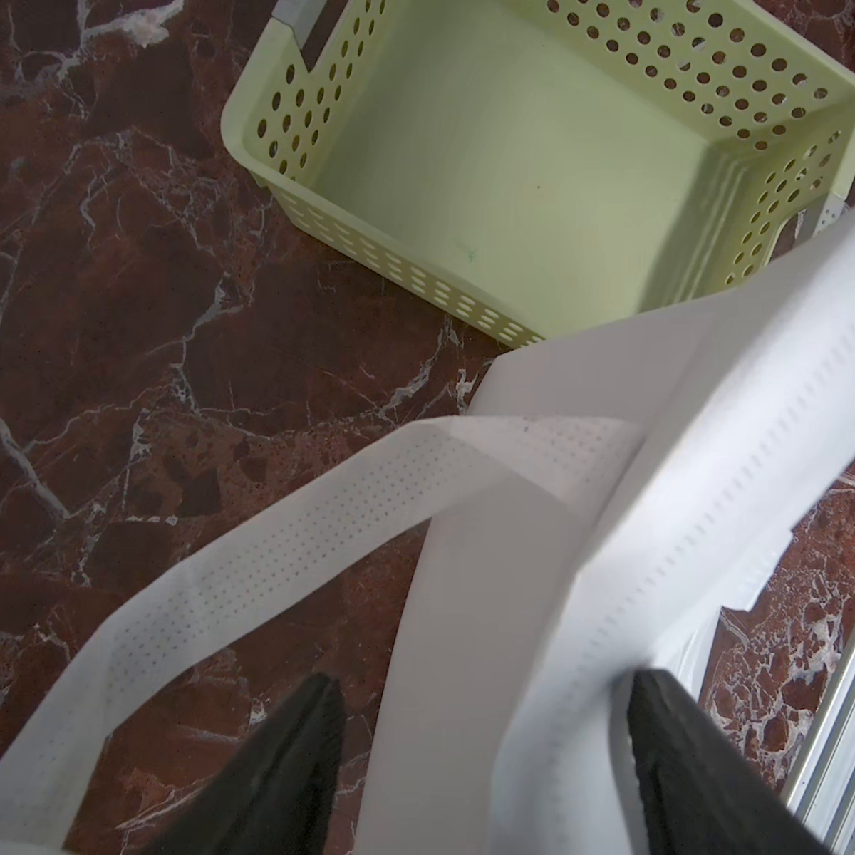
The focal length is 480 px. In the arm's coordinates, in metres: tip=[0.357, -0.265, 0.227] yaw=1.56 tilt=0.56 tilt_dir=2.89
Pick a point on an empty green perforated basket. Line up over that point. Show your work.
Empty green perforated basket: at (506, 147)
Spot straight below the gripper: (485, 695)
Gap right in the image ≈ 0.045 m
Gap up in the image ≈ 0.240 m
Image right, in the arm's axes = (cos(yaw), sin(yaw)) = (cos(1.56), sin(1.56)) = (0.011, 1.000)
Image up, in the arm's axes = (-sin(yaw), cos(yaw)) = (-1.000, 0.011)
Move = gap right × image right + gap up × image up = 0.045 × (0.011, 1.000) + 0.240 × (-1.000, 0.011) = (-0.240, 0.048) m
Target = tip + move = (0.357, -0.265) + (-0.240, 0.048) = (0.117, -0.217) m
Length of the move = √((-0.240)² + 0.048²) = 0.245 m
Lined up before moving (within 0.02 m)? 0.245 ≥ 0.02, so no
